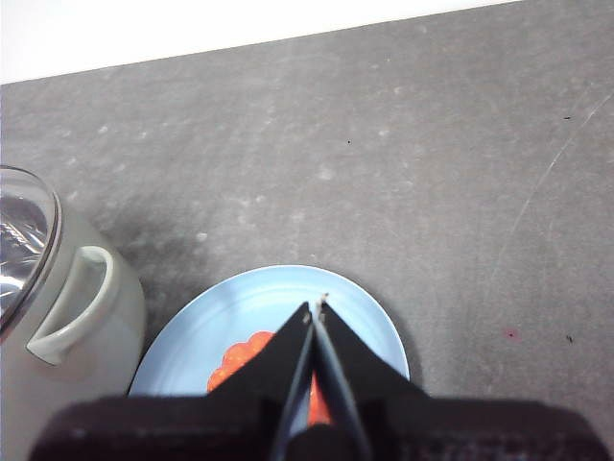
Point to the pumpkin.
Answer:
(241, 357)

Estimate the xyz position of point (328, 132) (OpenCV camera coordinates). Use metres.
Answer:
(0.016, -0.115, 0.513)

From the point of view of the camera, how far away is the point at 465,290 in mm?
340

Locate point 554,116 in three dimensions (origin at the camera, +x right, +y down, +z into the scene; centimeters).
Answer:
(24.6, -11.6, 44.7)

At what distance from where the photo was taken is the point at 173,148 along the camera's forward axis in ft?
1.845

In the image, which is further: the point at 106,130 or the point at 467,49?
the point at 106,130

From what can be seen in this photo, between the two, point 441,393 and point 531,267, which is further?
point 531,267

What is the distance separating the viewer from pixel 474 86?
50.9cm

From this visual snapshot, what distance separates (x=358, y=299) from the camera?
1.094 feet

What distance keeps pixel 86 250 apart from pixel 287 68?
0.448 meters

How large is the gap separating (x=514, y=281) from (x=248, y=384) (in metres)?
0.304

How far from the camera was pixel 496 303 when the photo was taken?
32.7 cm

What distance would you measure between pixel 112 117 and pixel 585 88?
62.3cm

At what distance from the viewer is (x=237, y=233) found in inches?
17.09

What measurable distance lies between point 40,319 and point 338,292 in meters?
0.200

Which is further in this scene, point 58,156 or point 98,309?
point 58,156

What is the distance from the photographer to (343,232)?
0.405 meters

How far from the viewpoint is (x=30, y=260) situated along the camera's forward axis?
38.1 centimetres
